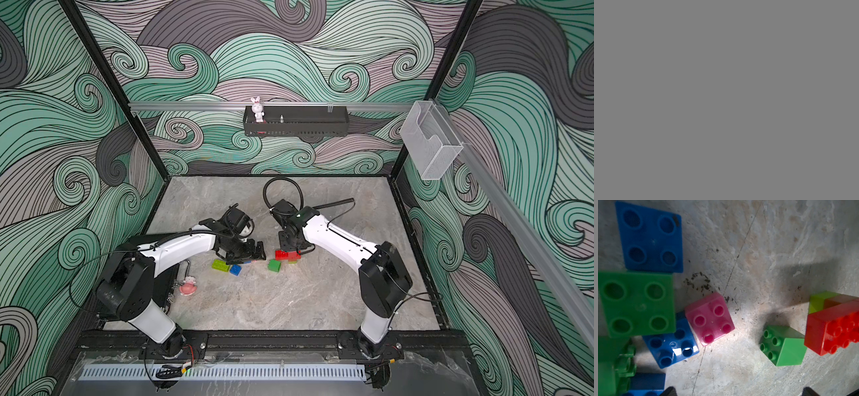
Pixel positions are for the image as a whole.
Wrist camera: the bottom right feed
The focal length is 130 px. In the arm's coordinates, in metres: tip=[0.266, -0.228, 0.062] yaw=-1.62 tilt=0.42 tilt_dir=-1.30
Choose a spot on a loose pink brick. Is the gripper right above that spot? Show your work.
Loose pink brick: pixel (709, 319)
Where the gripper would land: (718, 348)
Error right in the image ≈ -0.011 m
Error up in the image ≈ 0.041 m
Image right, in the arm's axes = (cos(yaw), sin(yaw)) = (cos(-1.62), sin(-1.62)) = (-0.049, -0.999)
Image up, in the arm's axes = (-sin(yaw), cos(yaw)) = (0.999, -0.049)
Move = error right × image right + error up × image up = -0.011 × (-0.049, -0.999) + 0.041 × (0.999, -0.049) = (0.041, 0.009) m
New position = tip + move = (0.266, -0.228) + (0.041, 0.009) = (0.307, -0.219) m
Distance to move = √(0.041² + 0.009²) = 0.042 m
Lined up (within 0.02 m)? 0.042 ≥ 0.02, so no
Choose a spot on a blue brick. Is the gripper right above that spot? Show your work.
Blue brick: pixel (670, 344)
Where the gripper would land: (718, 348)
Error right in the image ≈ -0.042 m
Error up in the image ≈ 0.026 m
Image right, in the arm's axes = (cos(yaw), sin(yaw)) = (cos(-1.62), sin(-1.62)) = (-0.049, -0.999)
Image up, in the arm's axes = (-sin(yaw), cos(yaw)) = (0.999, -0.049)
Move = error right × image right + error up × image up = -0.042 × (-0.049, -0.999) + 0.026 × (0.999, -0.049) = (0.028, 0.041) m
New position = tip + move = (0.266, -0.228) + (0.028, 0.041) = (0.294, -0.187) m
Distance to move = √(0.028² + 0.041²) = 0.050 m
Lined up (within 0.02 m)? 0.050 ≥ 0.02, so no
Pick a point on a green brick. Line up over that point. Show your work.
Green brick: pixel (614, 310)
Where the gripper would land: (718, 348)
Error right in the image ≈ -0.061 m
Error up in the image ≈ 0.060 m
Image right, in the arm's axes = (cos(yaw), sin(yaw)) = (cos(-1.62), sin(-1.62)) = (-0.049, -0.999)
Image up, in the arm's axes = (-sin(yaw), cos(yaw)) = (0.999, -0.049)
Move = error right × image right + error up × image up = -0.061 × (-0.049, -0.999) + 0.060 × (0.999, -0.049) = (0.063, 0.058) m
New position = tip + move = (0.266, -0.228) + (0.063, 0.058) = (0.329, -0.170) m
Distance to move = √(0.063² + 0.058²) = 0.086 m
Already lined up (within 0.02 m)? 0.086 ≥ 0.02, so no
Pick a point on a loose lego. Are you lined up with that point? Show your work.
Loose lego: pixel (637, 302)
Where the gripper would land: (718, 348)
Error right in the image ≈ -0.051 m
Error up in the image ≈ 0.063 m
Image right, in the arm's axes = (cos(yaw), sin(yaw)) = (cos(-1.62), sin(-1.62)) = (-0.049, -0.999)
Image up, in the arm's axes = (-sin(yaw), cos(yaw)) = (0.999, -0.049)
Move = error right × image right + error up × image up = -0.051 × (-0.049, -0.999) + 0.063 × (0.999, -0.049) = (0.065, 0.048) m
New position = tip + move = (0.266, -0.228) + (0.065, 0.048) = (0.331, -0.180) m
Distance to move = √(0.065² + 0.048²) = 0.081 m
Lined up (within 0.02 m)? 0.081 ≥ 0.02, so no
